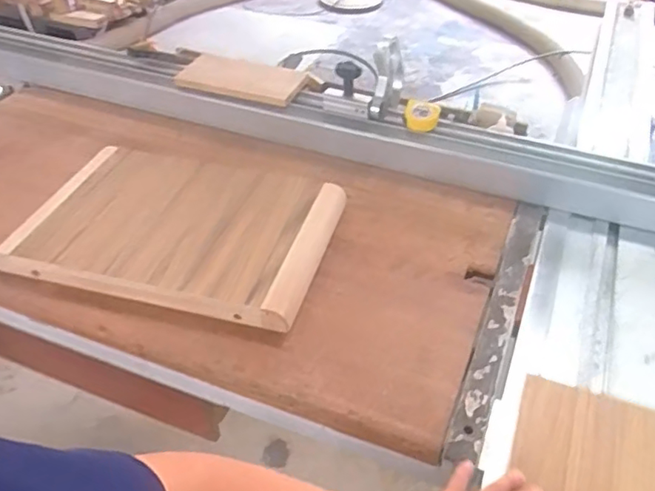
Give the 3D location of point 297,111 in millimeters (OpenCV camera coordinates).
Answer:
(-57, -257, 1106)

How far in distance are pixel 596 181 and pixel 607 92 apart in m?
0.77

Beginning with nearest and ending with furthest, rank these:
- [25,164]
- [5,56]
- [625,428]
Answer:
[625,428], [25,164], [5,56]

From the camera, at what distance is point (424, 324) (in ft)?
2.60

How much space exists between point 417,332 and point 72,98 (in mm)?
973

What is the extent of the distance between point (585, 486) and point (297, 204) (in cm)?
56.5

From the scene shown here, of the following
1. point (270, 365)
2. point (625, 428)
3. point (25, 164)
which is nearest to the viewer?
point (625, 428)

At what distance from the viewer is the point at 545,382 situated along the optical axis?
0.70 meters

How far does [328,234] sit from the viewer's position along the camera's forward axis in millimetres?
901

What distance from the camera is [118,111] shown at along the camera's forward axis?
4.196 ft

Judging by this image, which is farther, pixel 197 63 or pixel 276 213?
pixel 197 63

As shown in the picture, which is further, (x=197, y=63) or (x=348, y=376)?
(x=197, y=63)

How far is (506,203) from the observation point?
3.295 feet

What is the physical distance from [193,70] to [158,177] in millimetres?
328

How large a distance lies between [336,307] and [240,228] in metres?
0.20

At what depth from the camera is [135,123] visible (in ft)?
4.05

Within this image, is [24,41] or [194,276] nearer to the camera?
[194,276]

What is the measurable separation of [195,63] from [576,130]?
1.07 meters

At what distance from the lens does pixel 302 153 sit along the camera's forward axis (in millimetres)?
1111

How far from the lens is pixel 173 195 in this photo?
0.95 meters

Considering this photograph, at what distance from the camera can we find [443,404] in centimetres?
70.3

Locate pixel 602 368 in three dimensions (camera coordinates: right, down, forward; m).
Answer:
(0.365, 0.164, 0.742)

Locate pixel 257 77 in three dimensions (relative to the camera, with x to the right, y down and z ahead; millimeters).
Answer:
(-139, -334, 1154)
